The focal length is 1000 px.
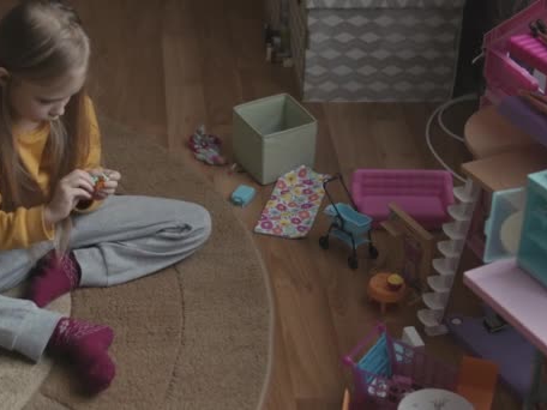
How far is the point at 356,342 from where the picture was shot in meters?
1.77

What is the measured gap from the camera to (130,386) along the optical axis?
5.16ft

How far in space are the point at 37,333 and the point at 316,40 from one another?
1.06m

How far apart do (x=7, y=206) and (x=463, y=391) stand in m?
0.79

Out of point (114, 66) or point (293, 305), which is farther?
point (114, 66)

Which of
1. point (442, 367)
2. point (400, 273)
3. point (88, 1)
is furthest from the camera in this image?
point (88, 1)

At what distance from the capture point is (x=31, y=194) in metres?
1.66

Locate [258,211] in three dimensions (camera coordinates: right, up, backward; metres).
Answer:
(-0.03, -0.01, -2.07)

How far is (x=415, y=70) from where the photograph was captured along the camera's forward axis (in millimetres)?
2389

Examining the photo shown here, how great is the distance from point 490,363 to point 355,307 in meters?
0.34

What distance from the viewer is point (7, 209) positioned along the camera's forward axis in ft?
5.35

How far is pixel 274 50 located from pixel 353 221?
812 millimetres

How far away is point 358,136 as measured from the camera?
2.32 meters

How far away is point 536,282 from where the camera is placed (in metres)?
1.41

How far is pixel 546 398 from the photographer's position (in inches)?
60.2

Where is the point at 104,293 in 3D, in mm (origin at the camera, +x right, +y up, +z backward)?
(-296, -155, -1753)

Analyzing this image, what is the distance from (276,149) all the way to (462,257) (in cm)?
44

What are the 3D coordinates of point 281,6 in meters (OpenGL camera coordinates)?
(0.02, 0.52, -2.62)

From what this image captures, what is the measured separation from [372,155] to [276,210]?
1.04 ft

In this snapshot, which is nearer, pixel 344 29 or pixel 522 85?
pixel 522 85

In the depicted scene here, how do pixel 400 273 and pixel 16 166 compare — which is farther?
pixel 400 273

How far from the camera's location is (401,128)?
234cm

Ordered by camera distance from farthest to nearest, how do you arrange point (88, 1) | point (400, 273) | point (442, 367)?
point (88, 1) → point (400, 273) → point (442, 367)
